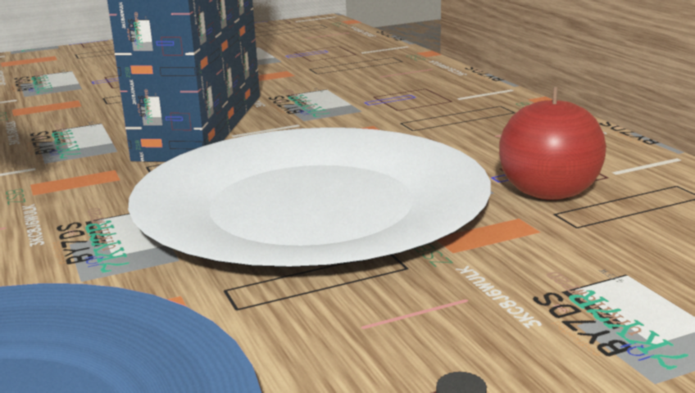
Input: How far into the scene is the plate seen at column 309, row 196, counting from the camera in cm? No need to be exact. Say it as you would aloud.
Output: fifty-four centimetres
Input: I want to know how far the point at column 105, row 392 is from the camera. Measure in cm. No need to be exact. Say it as you would aloud.
Output: thirty-five centimetres
Input: Quick one: how much further out is the point at column 384, row 187 than the point at column 87, row 385 in cm? No need to be exact. Say it as you would aloud.
Output: nineteen centimetres
Input: What is the distance between the plate seen at column 309, row 196 and the point at column 384, row 187, measured point to point in cm? No need to be exact. Say it as you would aloud.
Output: five centimetres
